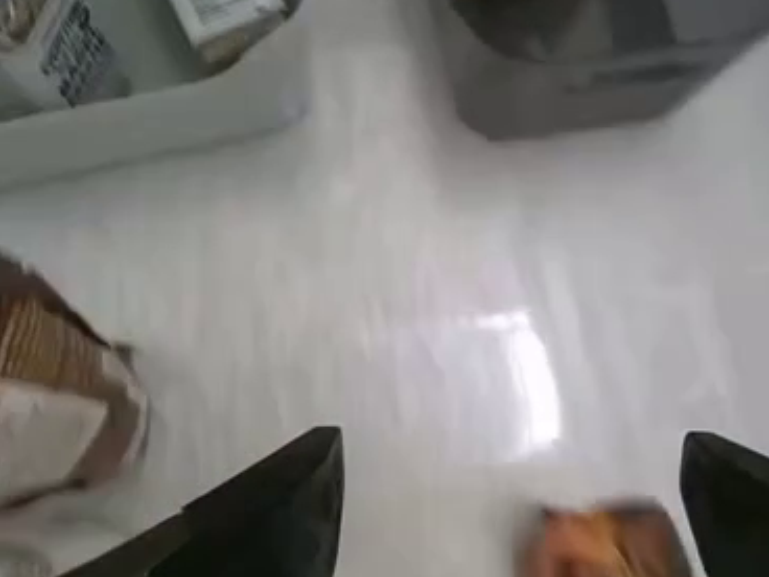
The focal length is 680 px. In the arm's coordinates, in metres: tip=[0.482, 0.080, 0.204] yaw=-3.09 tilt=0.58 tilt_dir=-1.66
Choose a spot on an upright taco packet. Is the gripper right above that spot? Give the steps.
Upright taco packet: at (30, 412)
Where the gripper would land: (437, 478)
Offset right in the picture ~ -0.130 m
Offset up in the picture ~ 0.018 m
Picture right, in the arm's axes = (cos(yaw), sin(yaw)) = (cos(-3.09), sin(-3.09)) = (-0.999, -0.052)
Picture up, in the arm's axes = (-sin(yaw), cos(yaw)) = (0.052, -0.999)
Move = offset right * picture right + offset up * picture up = -0.130 * (-0.999, -0.052) + 0.018 * (0.052, -0.999) = (0.131, -0.011) m
Target = tip + move = (0.482, 0.080) + (0.131, -0.011) = (0.613, 0.069) m
Distance to move = sqrt(0.131**2 + (-0.011)**2) = 0.131 m
Lined up (within 0.02 m)? 0.131 >= 0.02, so no
